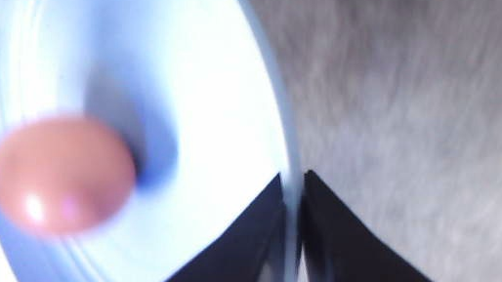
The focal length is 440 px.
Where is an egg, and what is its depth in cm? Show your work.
Position in the image: (62, 177)
Endpoints: (54, 116), (72, 236)
Size in pixels = sqrt((72 - 54)**2 + (236 - 116)**2) = 121 px
Physical size ~ 4.7 cm
Depth = focal length * physical size / size in pixels = 440 * 4.7 / 121 = 17.1 cm
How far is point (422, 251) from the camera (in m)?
0.189
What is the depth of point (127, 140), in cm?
18.5
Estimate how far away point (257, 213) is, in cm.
9.5
